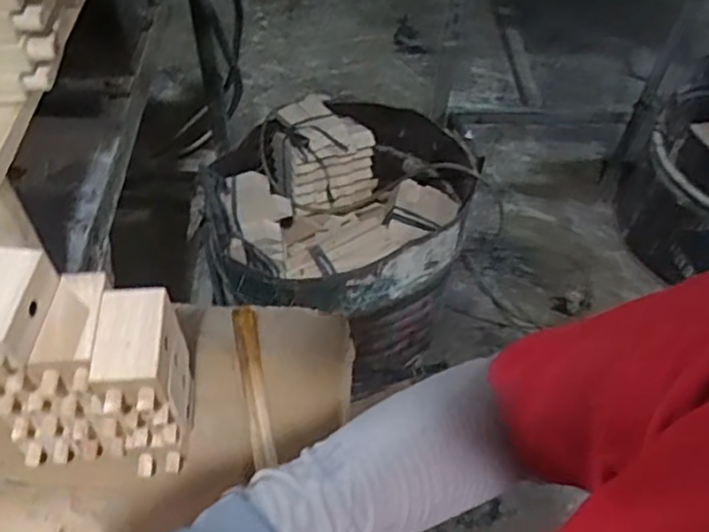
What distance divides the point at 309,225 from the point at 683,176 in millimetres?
858

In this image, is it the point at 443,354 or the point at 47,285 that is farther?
the point at 443,354

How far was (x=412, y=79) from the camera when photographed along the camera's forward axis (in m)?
2.33

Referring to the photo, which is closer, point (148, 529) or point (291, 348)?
point (148, 529)

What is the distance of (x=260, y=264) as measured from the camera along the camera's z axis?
1.36m

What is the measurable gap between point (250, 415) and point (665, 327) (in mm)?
418

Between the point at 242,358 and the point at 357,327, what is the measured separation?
759mm

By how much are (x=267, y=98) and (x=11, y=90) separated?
67.45 inches

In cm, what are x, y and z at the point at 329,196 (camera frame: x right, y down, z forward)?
(-5.9, -16.3, 151.8)

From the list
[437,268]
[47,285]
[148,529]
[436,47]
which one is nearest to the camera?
[47,285]

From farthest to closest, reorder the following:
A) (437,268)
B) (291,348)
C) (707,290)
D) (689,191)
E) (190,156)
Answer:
(190,156) → (689,191) → (437,268) → (291,348) → (707,290)

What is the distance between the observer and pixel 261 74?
2287mm

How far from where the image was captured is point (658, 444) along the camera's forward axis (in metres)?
0.26

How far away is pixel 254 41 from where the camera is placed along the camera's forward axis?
2395 millimetres

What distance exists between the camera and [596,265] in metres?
1.84

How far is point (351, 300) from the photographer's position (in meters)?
1.30

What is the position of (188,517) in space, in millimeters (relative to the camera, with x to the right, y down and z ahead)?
(-149, 226, 576)

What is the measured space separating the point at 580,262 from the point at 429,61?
0.95 meters

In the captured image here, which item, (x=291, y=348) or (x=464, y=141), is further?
(x=464, y=141)

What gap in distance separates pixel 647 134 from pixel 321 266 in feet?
3.60

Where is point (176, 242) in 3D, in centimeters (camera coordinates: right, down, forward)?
(-48.7, -6.5, 175.6)

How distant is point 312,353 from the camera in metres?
0.69

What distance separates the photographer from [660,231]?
1669mm
